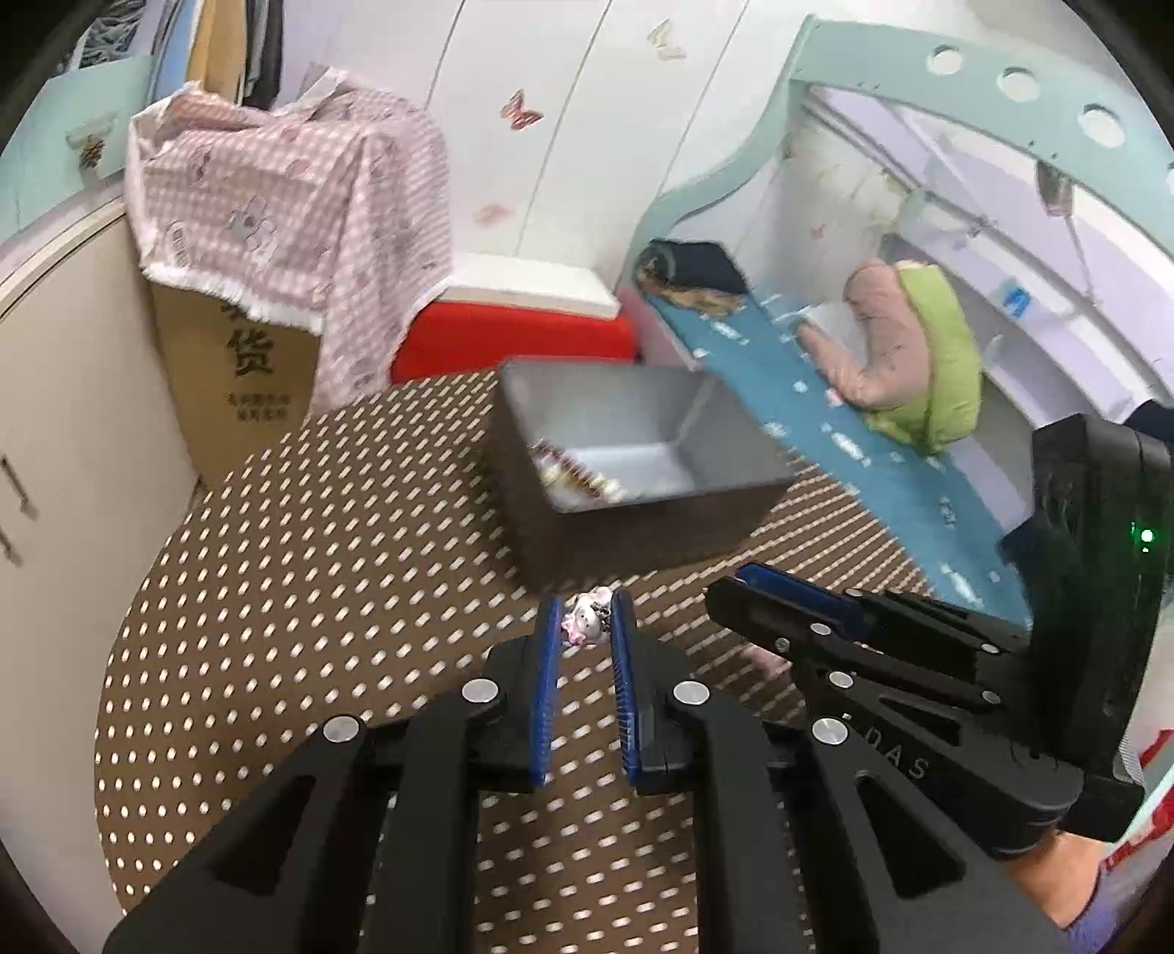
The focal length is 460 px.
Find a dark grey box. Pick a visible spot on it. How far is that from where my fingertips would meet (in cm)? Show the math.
Where the fingertips would meet: pixel (587, 611), depth ≈ 13.1 cm
Dark grey box: pixel (698, 472), depth ≈ 30.4 cm
Ahead = object depth - fingertip depth = 30.4 - 13.1 = 17.3 cm
Right of the fingertips ≈ 7.5 cm
Down from the fingertips ≈ -4.8 cm
Distance = √(ahead² + right² + down²) = √(17.3² + 7.5² + (-4.8)²) = 19.5 cm
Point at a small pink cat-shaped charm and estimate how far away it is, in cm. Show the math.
Location: (588, 614)
Edge pixels: (584, 645), (588, 592)
Size in pixels = √((588 - 584)² + (645 - 592)²) = 53 px
True size ≈ 1.6 cm
Distance from the camera = focal length × true size / size in pixels = 460 × 1.6 / 53 = 13.9 cm
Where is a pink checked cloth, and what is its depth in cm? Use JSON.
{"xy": [307, 213], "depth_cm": 46.6}
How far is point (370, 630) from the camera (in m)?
0.177
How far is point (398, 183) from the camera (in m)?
0.621
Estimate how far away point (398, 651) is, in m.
0.175
